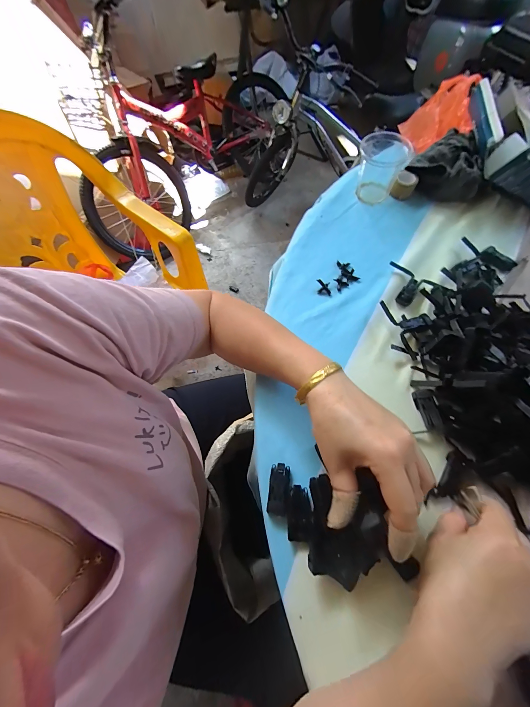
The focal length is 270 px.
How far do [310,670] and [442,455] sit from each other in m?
0.228

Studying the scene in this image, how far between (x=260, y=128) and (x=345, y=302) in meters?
1.774

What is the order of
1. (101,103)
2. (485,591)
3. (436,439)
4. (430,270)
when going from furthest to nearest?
(101,103), (430,270), (436,439), (485,591)

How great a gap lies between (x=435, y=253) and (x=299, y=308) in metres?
0.219

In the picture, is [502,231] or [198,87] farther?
[198,87]

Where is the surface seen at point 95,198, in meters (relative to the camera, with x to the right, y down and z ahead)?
(-0.791, -0.728, 1.278)

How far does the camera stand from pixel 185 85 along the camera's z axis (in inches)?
77.32

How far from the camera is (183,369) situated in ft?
3.852

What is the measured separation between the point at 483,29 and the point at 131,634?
233.2 cm

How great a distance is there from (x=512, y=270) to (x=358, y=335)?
0.253m

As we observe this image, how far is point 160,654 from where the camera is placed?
237 millimetres

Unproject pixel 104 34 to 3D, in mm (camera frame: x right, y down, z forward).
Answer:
(-684, -1361, 1158)

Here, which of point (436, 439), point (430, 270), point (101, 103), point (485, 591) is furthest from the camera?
point (101, 103)

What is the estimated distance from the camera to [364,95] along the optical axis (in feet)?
3.637

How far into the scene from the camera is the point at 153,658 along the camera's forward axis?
0.228 metres

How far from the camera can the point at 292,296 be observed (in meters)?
0.383

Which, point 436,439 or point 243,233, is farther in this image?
point 243,233

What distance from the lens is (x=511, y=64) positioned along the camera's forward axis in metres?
1.219

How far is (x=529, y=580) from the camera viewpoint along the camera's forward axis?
7.18 inches

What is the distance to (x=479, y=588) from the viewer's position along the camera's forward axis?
7.21 inches

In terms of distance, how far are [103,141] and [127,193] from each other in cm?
86.7

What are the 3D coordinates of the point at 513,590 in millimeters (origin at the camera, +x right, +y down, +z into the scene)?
(161, 153, 180)

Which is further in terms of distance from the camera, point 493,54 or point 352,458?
point 493,54
